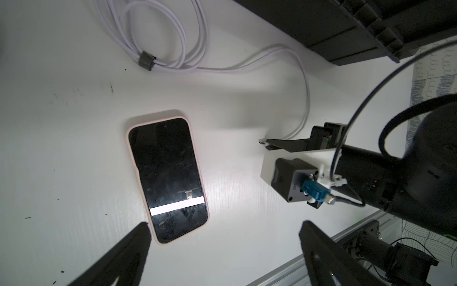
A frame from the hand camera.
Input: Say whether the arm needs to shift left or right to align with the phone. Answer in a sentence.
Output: Pretty sure it's left.
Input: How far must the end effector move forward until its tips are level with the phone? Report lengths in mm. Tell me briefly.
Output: Close to 98 millimeters.
